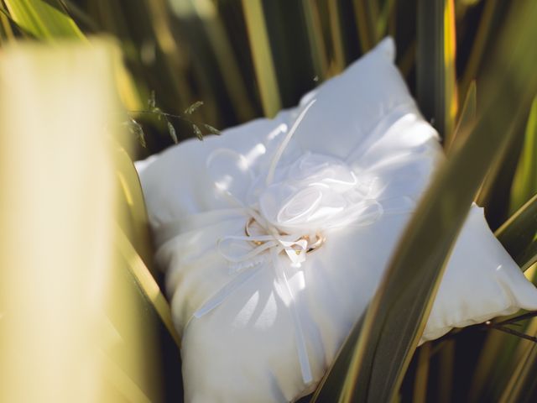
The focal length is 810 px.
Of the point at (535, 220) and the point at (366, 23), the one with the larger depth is the point at (366, 23).
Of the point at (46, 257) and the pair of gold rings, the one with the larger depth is the pair of gold rings.
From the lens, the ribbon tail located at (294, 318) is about 44.6 cm away.
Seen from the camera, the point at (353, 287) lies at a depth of 45.2 cm.
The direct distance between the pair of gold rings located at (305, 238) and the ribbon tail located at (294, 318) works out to 5.2 cm.
